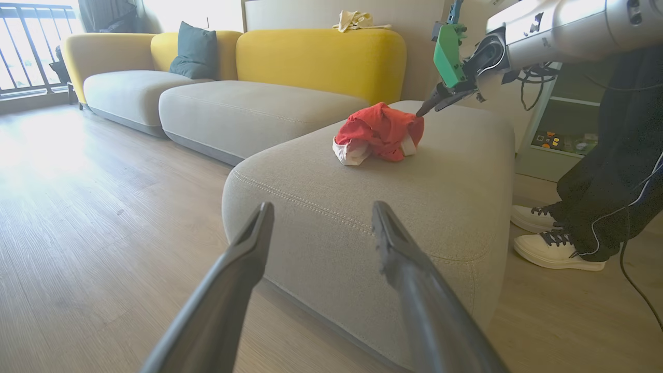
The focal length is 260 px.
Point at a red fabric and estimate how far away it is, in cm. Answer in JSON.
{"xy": [378, 125], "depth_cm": 46.5}
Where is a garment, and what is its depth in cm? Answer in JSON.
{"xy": [602, 185], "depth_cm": 64.5}
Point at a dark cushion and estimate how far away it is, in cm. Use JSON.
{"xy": [194, 63], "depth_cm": 164.3}
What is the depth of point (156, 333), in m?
0.548
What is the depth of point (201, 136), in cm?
123.8
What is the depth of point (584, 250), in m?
0.742
